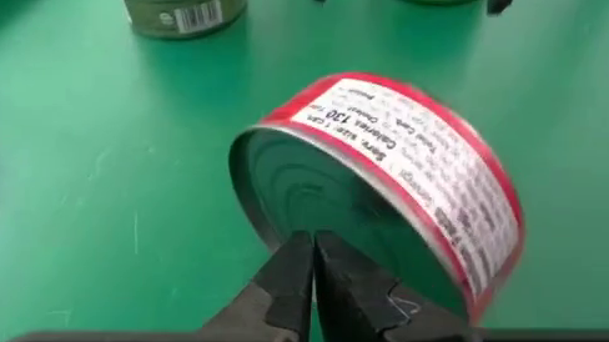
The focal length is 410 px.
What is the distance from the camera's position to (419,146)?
8.7 cm

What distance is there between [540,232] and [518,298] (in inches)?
1.28

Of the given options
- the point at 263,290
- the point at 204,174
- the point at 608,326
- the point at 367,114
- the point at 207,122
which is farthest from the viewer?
the point at 207,122

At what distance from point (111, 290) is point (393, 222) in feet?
0.390

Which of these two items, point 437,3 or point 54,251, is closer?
point 54,251

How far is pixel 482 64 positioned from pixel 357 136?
180mm

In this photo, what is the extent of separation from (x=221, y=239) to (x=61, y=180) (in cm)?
8.8

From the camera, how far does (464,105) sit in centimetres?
21.5

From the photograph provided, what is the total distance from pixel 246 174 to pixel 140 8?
0.171 metres

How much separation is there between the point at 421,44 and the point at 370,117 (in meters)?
0.177

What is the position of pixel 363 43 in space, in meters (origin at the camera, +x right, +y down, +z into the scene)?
(0.035, -0.077, 0.249)

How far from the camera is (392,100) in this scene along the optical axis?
0.316ft

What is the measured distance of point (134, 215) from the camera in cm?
17.5

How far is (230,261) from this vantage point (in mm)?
162

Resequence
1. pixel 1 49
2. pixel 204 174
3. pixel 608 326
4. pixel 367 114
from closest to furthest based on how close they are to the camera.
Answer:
pixel 367 114 < pixel 608 326 < pixel 204 174 < pixel 1 49

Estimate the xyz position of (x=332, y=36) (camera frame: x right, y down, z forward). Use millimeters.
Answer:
(17, -83, 254)

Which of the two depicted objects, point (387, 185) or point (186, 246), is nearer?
point (387, 185)

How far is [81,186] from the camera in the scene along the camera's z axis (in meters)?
0.185

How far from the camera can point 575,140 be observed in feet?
0.656

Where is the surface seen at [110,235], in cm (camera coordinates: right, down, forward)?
(-8.5, 2.8, 17.0)

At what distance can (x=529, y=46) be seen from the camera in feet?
0.801

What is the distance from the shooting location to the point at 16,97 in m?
0.224

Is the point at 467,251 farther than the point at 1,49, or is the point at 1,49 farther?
the point at 1,49
